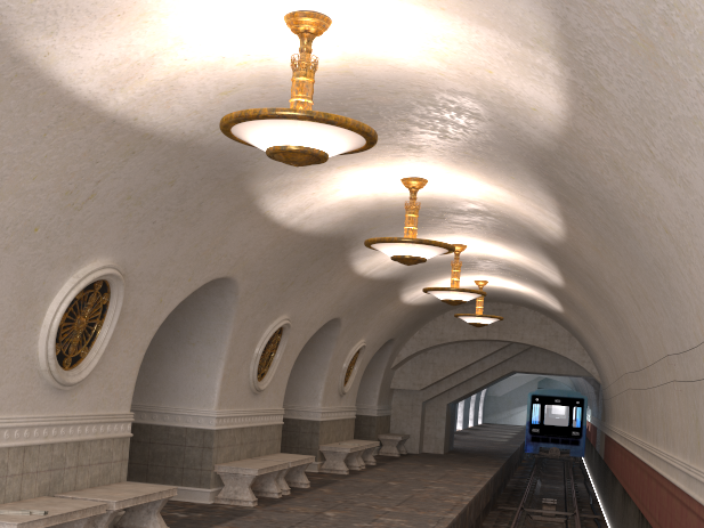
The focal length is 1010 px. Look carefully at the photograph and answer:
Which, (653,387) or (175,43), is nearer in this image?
(175,43)

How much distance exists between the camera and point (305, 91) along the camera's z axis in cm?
648

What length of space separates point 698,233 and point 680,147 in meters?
0.87

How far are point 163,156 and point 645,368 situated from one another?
6577 mm

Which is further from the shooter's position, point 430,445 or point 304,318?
point 430,445

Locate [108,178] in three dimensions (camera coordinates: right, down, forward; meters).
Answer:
(-1.94, -0.68, 8.15)

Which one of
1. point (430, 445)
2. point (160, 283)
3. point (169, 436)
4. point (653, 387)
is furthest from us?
point (430, 445)

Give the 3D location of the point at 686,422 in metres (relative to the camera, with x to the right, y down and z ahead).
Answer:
(2.95, 1.40, 8.86)

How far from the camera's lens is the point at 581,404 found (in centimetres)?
3653

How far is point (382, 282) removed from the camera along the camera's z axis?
1789cm

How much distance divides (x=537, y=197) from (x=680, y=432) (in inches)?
104

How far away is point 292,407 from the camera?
19.2 meters

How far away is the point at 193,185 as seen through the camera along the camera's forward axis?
9314mm

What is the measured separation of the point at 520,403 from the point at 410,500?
4779cm

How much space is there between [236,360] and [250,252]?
238 cm

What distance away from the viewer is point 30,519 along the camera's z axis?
753 cm

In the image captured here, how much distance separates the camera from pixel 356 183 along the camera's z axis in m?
11.3

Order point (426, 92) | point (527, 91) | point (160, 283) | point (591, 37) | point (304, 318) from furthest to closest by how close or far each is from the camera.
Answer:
point (304, 318) > point (160, 283) > point (426, 92) > point (527, 91) > point (591, 37)

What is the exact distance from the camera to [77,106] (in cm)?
698

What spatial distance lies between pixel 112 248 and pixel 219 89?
2.12 meters

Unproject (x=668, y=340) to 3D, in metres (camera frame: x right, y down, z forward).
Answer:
(2.82, 0.68, 9.00)

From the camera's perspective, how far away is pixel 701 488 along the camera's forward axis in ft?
25.8
